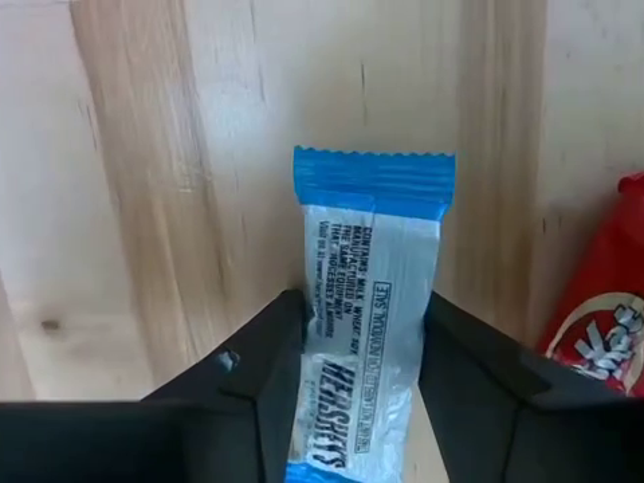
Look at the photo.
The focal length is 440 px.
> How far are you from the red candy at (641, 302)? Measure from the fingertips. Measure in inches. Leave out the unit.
2
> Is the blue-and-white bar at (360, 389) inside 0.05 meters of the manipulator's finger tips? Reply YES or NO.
YES
